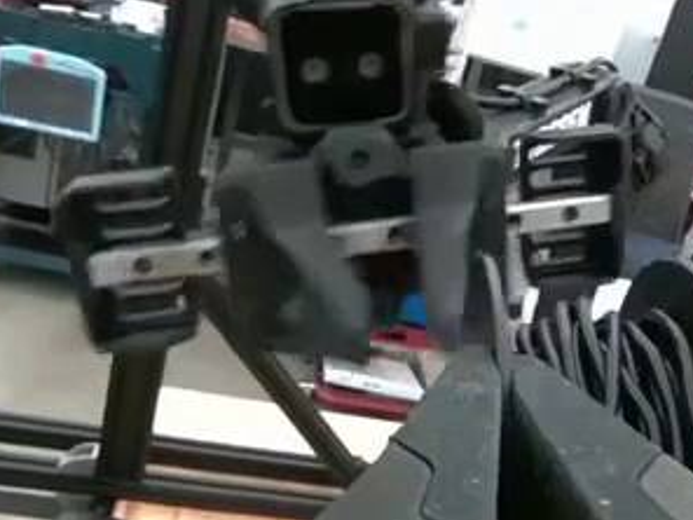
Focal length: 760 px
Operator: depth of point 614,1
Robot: 467.0 centimetres
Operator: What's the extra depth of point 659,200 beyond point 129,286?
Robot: 268.2 centimetres
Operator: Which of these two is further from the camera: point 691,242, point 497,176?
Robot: Point 691,242
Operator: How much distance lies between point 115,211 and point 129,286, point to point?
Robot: 2.3 centimetres
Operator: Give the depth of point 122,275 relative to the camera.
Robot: 23.3 centimetres
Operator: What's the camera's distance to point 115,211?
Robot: 23.7 centimetres
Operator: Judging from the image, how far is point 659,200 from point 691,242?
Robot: 50.3 centimetres
